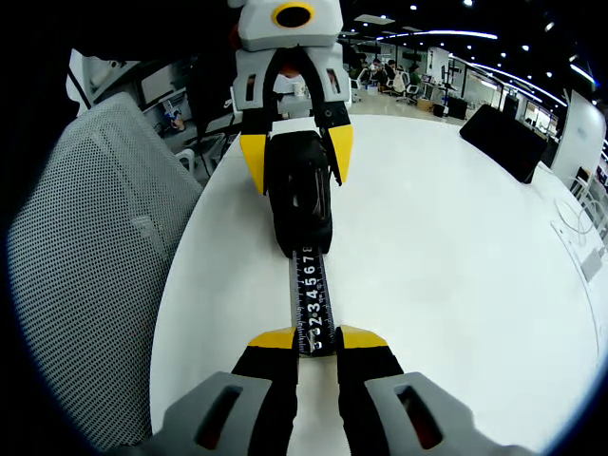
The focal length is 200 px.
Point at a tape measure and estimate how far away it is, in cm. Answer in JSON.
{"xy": [315, 327], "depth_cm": 12.0}
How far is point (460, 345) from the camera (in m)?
0.100
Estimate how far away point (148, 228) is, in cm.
17.1
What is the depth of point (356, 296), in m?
0.139
